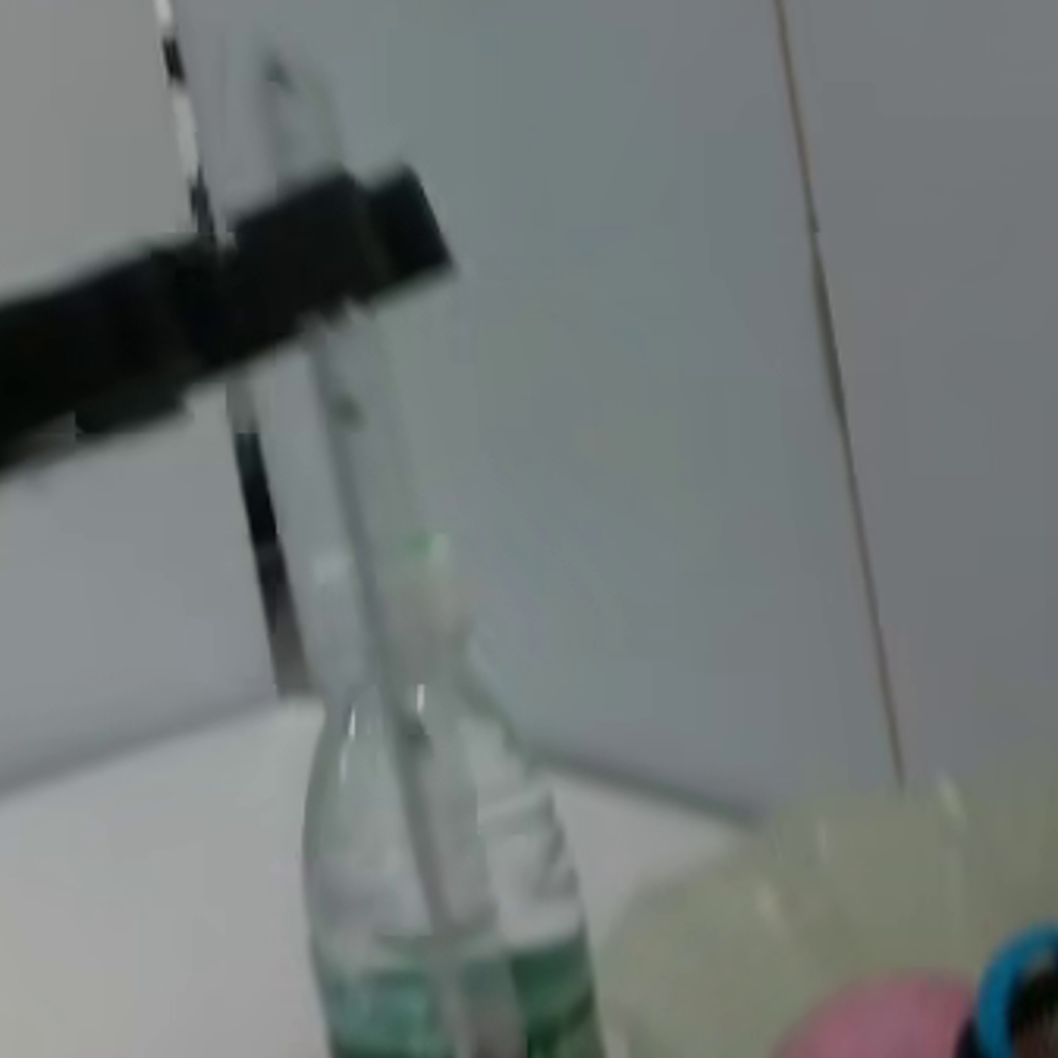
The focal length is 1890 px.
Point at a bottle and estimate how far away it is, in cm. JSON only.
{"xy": [362, 893], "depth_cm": 39.8}
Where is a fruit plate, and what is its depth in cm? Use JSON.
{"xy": [852, 893], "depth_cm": 53.6}
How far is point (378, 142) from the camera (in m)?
0.825
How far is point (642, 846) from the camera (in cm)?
71.4
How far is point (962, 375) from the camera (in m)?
0.576
